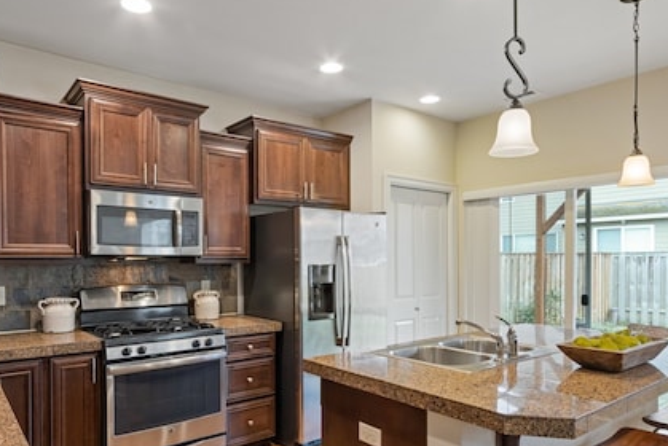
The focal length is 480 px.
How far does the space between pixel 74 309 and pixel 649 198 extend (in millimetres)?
4235

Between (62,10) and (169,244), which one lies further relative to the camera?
(169,244)

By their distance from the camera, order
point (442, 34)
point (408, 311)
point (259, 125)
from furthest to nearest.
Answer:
point (408, 311)
point (259, 125)
point (442, 34)

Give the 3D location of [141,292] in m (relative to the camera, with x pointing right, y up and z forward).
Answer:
(-1.39, -0.50, 3.33)

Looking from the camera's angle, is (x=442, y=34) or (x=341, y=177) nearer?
(x=442, y=34)

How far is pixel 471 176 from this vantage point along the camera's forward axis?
4.94m

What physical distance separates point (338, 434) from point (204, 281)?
2.10m

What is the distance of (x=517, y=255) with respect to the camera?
475cm

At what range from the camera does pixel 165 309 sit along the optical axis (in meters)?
3.44

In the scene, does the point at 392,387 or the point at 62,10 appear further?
the point at 62,10

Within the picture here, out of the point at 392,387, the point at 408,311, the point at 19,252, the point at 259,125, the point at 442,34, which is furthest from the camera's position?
the point at 408,311

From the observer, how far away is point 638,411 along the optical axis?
246cm

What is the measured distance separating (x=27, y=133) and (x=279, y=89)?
1.95 metres

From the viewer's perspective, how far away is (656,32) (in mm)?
3276

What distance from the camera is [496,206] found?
4877 millimetres

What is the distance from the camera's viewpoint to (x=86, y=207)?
9.49ft

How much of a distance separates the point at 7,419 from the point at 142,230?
6.55 feet

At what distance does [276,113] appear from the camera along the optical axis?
14.7ft

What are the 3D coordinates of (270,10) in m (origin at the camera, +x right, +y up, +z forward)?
(-0.37, 1.18, 2.79)

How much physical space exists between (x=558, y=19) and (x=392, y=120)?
5.34ft

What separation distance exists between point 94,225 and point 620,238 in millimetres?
3942

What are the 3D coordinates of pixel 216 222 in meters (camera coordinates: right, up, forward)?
(-0.89, 0.00, 3.56)

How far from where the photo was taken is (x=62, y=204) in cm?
282
